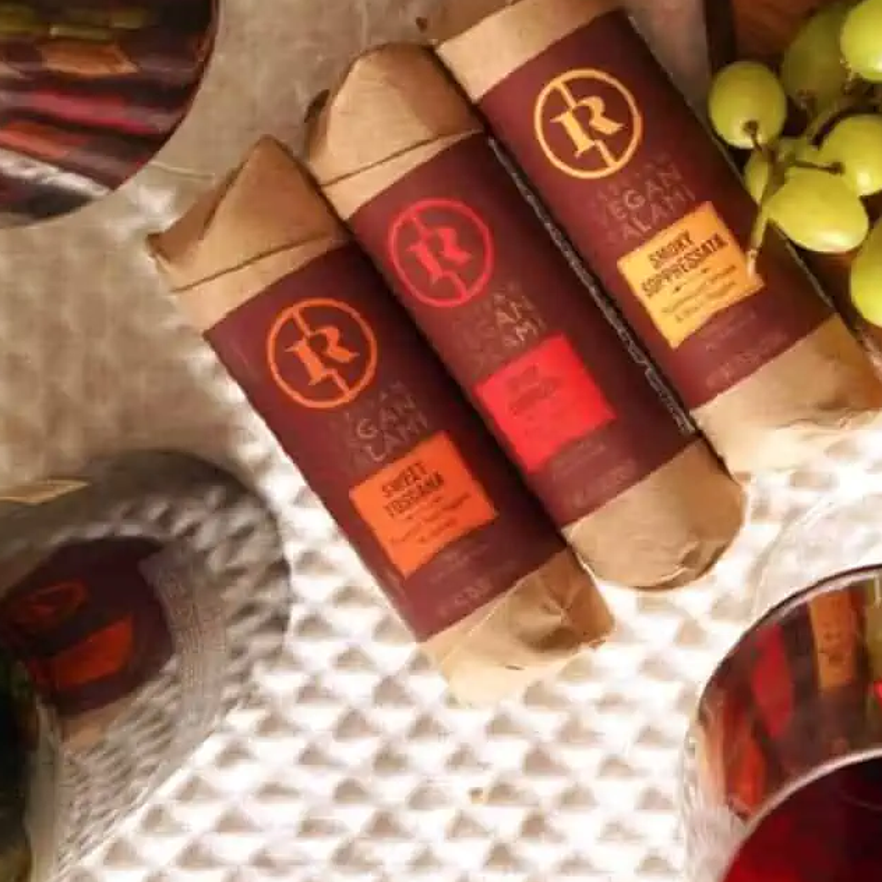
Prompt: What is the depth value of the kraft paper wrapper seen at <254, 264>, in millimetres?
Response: 617 mm.

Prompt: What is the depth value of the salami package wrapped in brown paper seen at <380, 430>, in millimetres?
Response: 617 mm.

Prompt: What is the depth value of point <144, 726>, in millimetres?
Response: 612 mm.

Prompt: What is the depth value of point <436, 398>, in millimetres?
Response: 623 mm.

